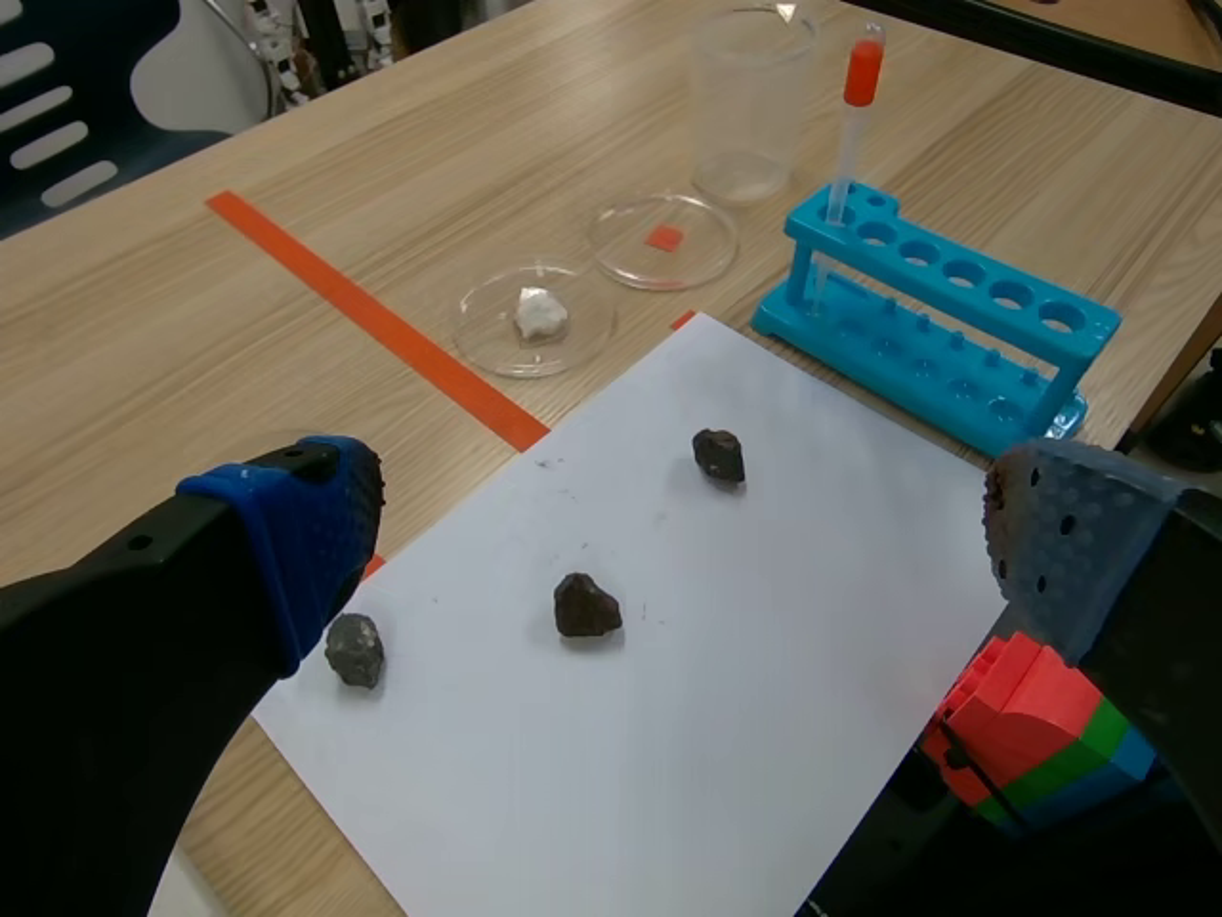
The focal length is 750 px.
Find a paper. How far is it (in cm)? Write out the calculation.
Position in the image: (802, 574)
Edge pixels: (506, 464), (832, 859)
Size in pixels = √((832 - 506)² + (859 - 464)²) = 512 px
Physical size ≈ 21.3 cm
Depth = focal length × physical size / size in pixels = 750 × 21.3 / 512 = 31.2 cm
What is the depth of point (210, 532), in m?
0.078
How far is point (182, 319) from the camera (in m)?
0.433
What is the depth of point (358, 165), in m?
0.525
